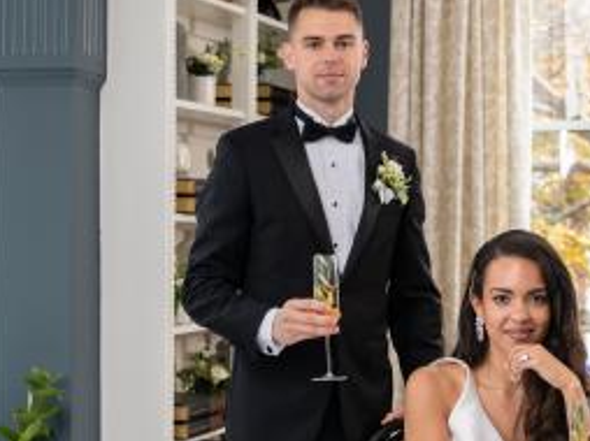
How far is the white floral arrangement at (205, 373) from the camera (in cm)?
469.9
